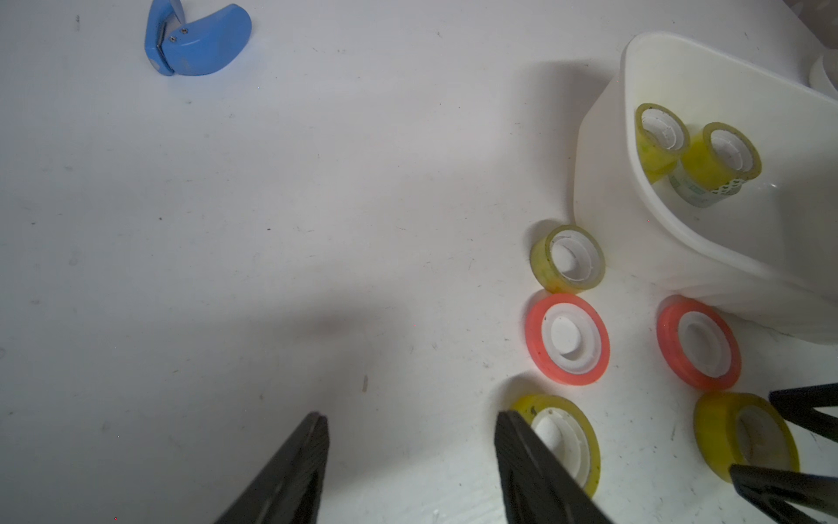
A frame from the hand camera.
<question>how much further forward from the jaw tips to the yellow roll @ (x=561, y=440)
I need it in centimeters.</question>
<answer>Approx. 3.9 centimeters.</answer>
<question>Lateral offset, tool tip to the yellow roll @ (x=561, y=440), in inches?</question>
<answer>3.2 inches to the right to line up with the yellow roll @ (x=561, y=440).</answer>
